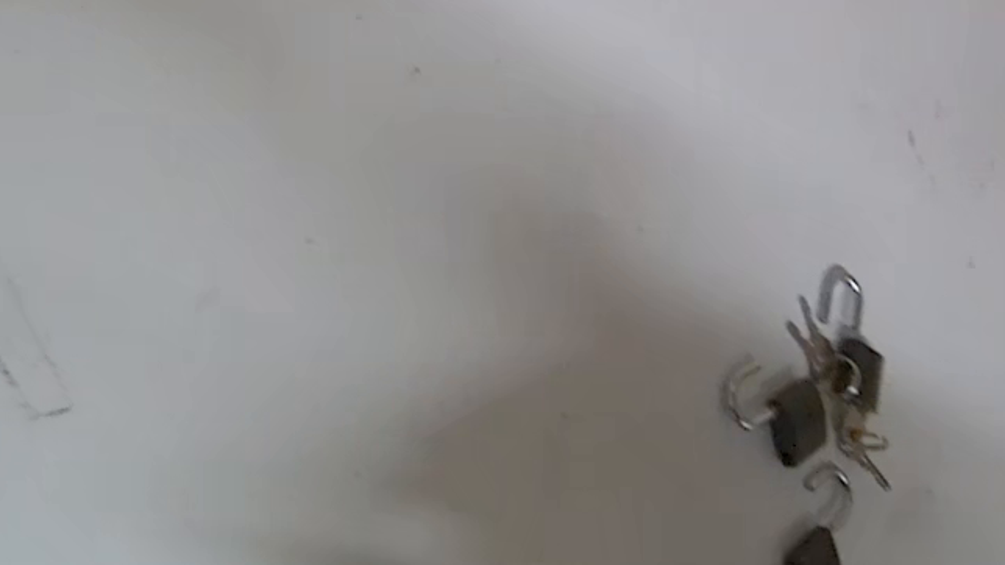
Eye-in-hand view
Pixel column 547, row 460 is 0 millimeters above the tabletop.
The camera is 311 millimeters above the tabletop.
